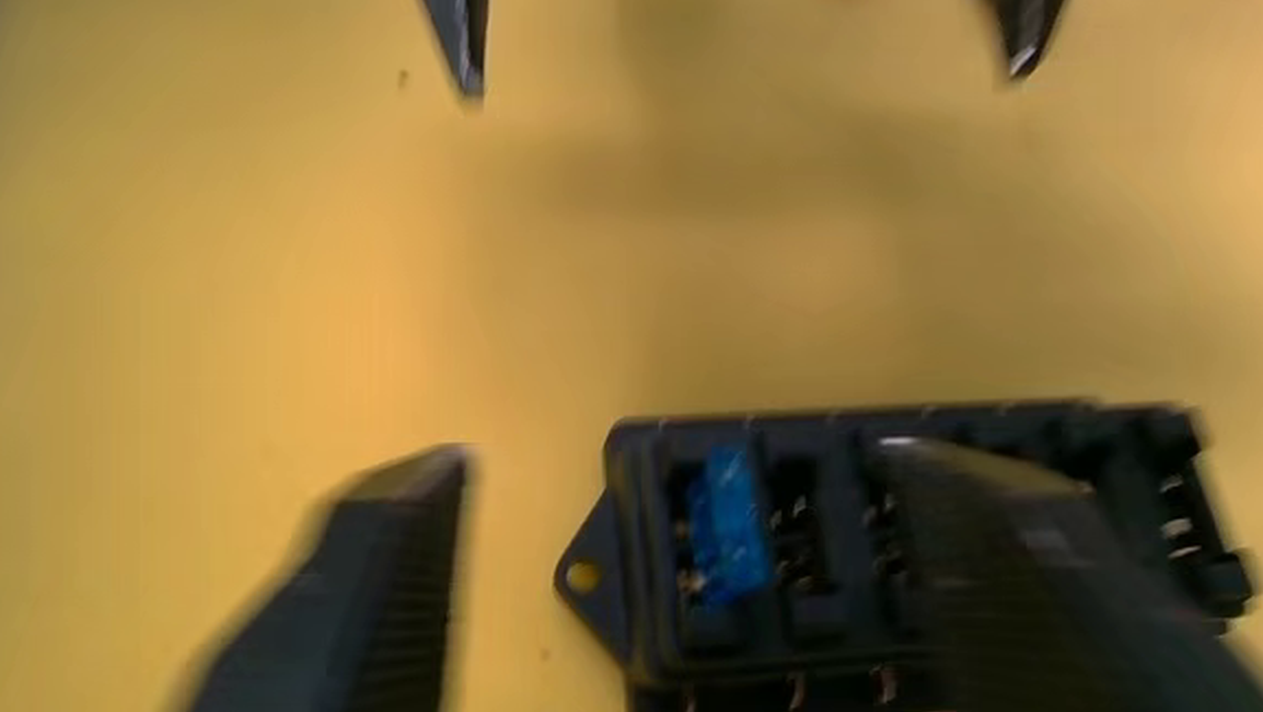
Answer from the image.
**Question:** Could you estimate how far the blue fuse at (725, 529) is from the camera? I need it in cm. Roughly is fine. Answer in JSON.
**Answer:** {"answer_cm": 12}

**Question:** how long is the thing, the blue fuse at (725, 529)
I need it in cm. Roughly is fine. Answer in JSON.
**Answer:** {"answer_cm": 2}

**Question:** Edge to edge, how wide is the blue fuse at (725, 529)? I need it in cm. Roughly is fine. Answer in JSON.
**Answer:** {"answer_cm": 1}

